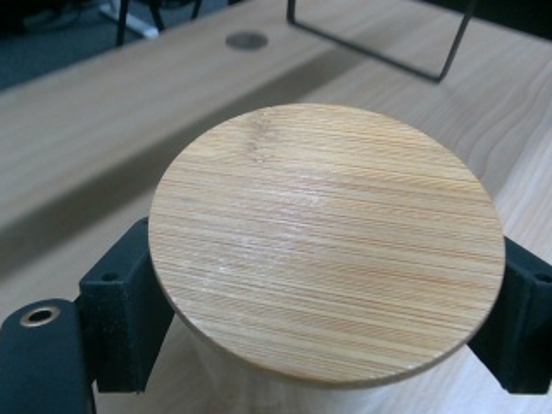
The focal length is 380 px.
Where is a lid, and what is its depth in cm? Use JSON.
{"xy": [325, 235], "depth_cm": 7.6}
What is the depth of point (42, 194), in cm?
28.2
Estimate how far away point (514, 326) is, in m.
0.075
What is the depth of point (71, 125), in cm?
33.7
